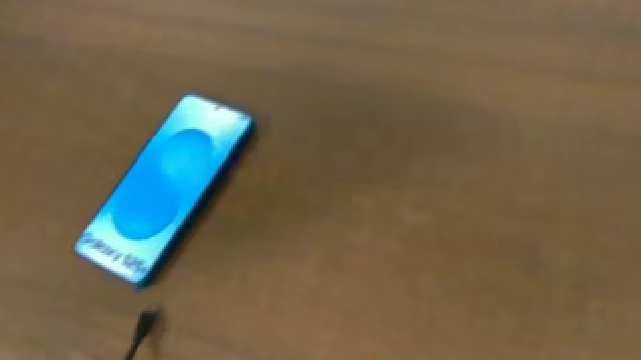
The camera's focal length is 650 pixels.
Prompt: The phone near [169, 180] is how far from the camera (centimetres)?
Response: About 49.9 cm

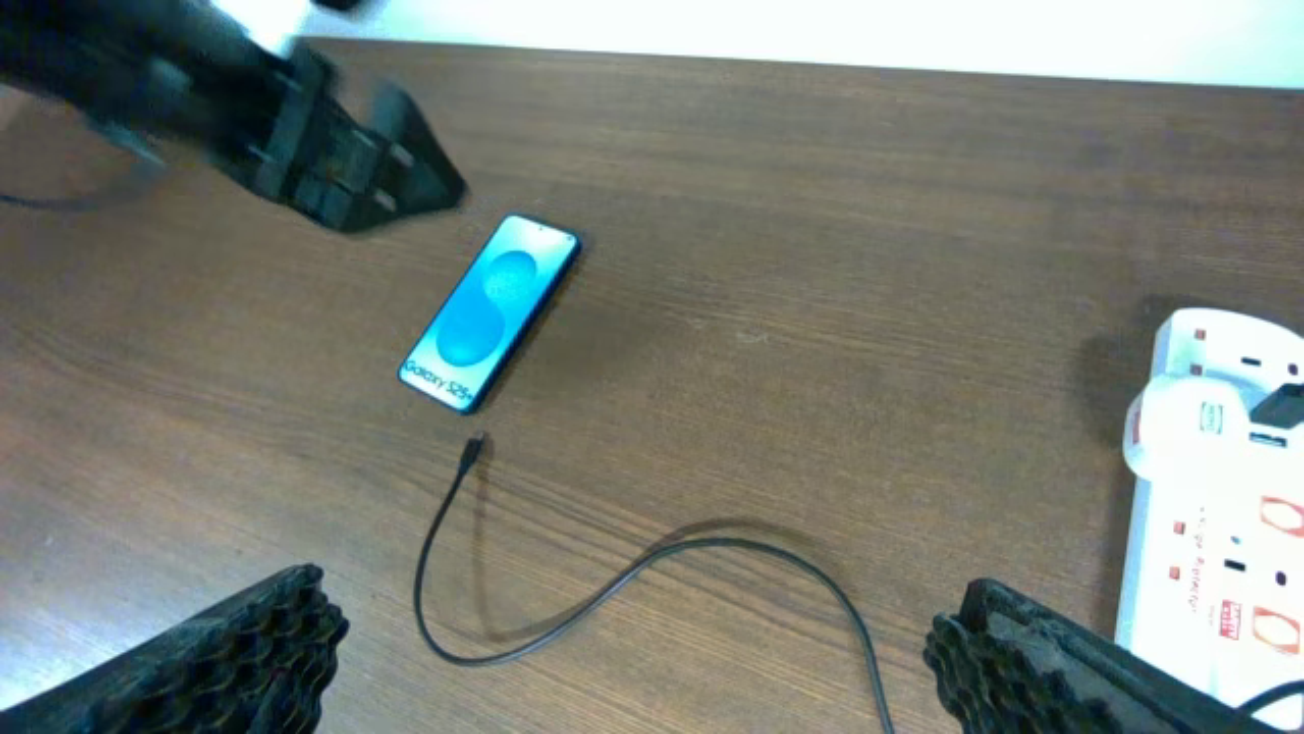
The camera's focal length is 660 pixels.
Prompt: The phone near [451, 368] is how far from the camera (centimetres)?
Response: About 48.1 cm

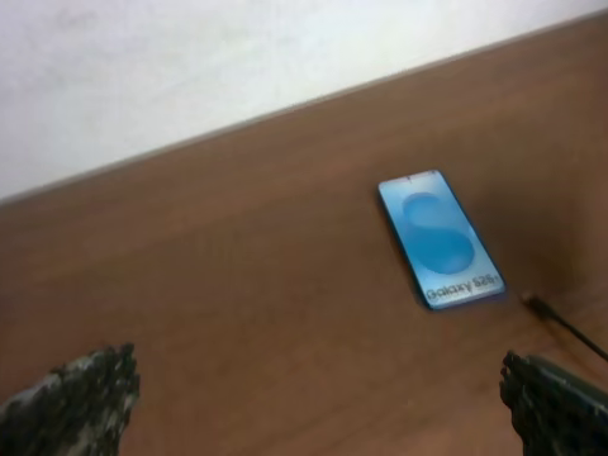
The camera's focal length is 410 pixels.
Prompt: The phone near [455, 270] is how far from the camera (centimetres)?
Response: About 38.2 cm

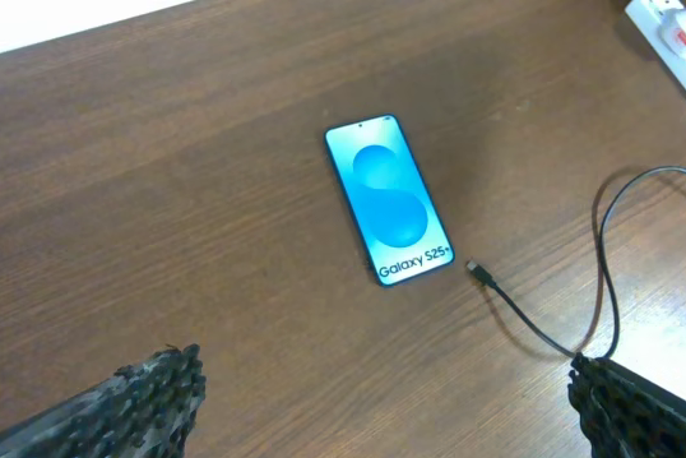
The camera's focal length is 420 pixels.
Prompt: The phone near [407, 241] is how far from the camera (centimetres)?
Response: About 37.3 cm

